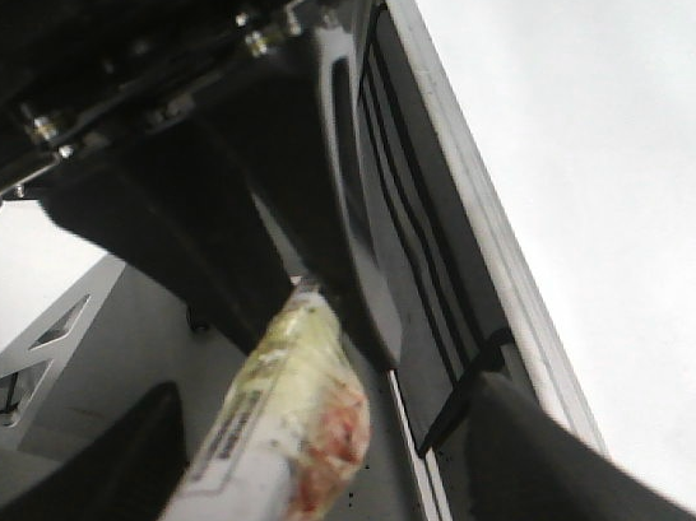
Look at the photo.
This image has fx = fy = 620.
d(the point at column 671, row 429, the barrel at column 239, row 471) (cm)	24.5
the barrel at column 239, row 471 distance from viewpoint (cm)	7.5
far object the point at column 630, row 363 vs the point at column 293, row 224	point at column 630, row 363
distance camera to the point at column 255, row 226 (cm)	13.8
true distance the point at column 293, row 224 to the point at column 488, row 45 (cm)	32.7
